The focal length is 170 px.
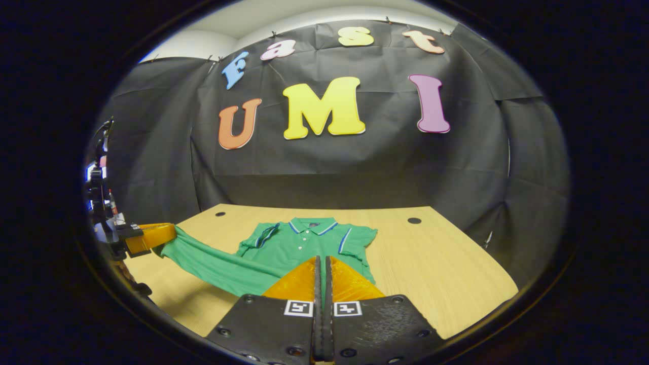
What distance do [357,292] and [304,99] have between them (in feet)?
2.54

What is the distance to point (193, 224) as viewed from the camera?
1.762 ft

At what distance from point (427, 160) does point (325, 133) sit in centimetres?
44.0

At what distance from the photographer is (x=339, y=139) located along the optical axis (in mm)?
627

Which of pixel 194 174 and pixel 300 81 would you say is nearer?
pixel 300 81

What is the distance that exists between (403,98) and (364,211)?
57.8cm

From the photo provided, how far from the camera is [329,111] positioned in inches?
24.29

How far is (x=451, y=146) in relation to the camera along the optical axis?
50.6 centimetres

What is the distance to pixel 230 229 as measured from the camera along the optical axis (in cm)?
52.6

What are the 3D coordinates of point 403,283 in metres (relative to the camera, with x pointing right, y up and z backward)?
(0.166, -0.234, -0.261)

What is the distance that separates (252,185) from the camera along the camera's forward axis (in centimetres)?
75.2

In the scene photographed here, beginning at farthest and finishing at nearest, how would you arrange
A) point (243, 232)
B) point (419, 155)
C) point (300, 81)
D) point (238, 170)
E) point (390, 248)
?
point (238, 170)
point (300, 81)
point (419, 155)
point (243, 232)
point (390, 248)

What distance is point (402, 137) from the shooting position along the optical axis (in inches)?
21.75

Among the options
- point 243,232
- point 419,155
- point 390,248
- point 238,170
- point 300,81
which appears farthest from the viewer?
point 238,170

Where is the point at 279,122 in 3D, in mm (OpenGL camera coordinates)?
(-217, 339, -675)

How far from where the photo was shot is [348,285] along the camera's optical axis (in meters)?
0.09

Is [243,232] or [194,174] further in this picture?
[194,174]

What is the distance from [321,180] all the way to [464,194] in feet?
2.15

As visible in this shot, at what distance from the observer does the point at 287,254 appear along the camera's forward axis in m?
0.40

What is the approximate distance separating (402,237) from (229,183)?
864 mm

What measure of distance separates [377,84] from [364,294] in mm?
766

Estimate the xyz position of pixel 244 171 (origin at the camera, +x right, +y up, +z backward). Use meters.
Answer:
(-0.412, 0.090, -0.739)

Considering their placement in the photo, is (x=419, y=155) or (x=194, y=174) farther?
(x=194, y=174)
